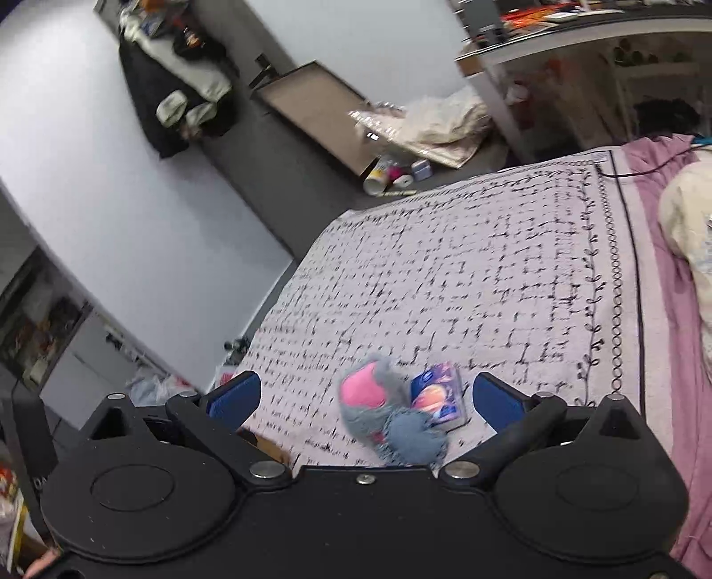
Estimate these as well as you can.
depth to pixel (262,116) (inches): 48.1
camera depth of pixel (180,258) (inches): 54.8
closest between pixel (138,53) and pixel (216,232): pixel (138,53)
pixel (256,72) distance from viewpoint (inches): 41.7
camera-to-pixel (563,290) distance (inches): 12.5
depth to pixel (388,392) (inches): 12.2
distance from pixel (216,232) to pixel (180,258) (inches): 9.8
